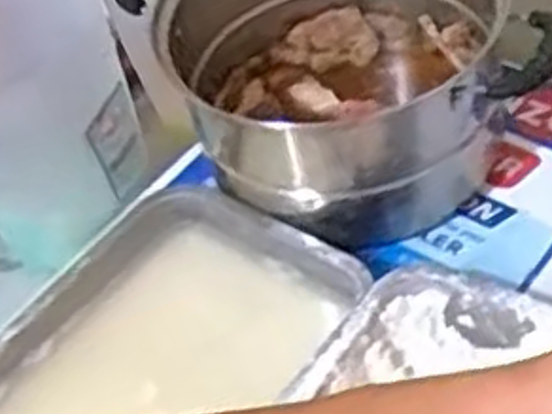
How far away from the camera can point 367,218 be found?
0.782 m

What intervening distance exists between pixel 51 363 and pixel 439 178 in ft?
0.972

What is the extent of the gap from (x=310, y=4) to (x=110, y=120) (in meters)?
0.187

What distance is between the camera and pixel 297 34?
3.000 ft

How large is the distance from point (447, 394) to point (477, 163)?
15.94 inches

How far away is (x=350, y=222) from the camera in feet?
2.573

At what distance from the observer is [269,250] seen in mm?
799

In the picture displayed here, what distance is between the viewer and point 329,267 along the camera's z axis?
77.0 centimetres

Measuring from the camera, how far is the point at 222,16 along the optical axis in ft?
2.911

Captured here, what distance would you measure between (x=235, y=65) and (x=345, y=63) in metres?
0.089

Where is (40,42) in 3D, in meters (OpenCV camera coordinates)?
(-0.181, -0.130, 0.903)

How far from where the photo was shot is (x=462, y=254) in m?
0.788

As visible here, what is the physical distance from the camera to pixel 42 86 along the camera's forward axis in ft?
2.926

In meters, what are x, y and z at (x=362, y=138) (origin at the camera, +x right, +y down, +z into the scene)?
(0.058, -0.045, 0.726)

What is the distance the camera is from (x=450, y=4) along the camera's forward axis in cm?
87.9

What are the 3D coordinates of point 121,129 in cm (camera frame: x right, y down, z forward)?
(-12.3, -6.4, 93.5)
